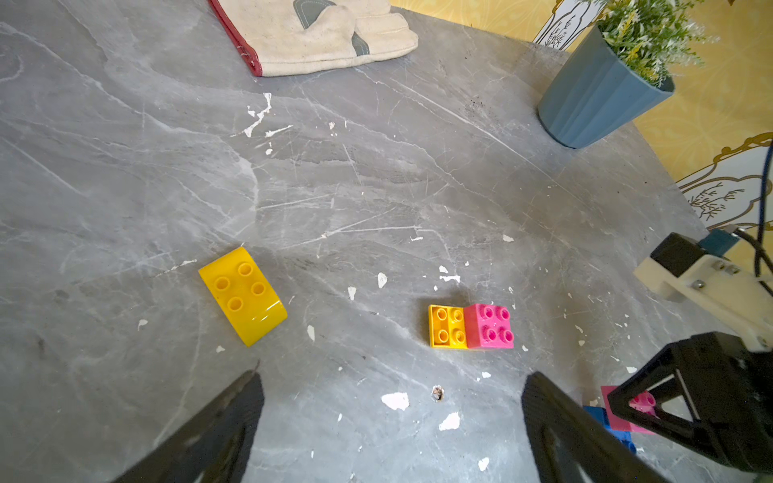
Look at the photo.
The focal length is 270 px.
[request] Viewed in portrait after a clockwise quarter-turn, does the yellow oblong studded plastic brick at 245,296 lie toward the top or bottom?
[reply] Top
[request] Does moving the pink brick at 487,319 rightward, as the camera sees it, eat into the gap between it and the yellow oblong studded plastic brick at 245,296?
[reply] No
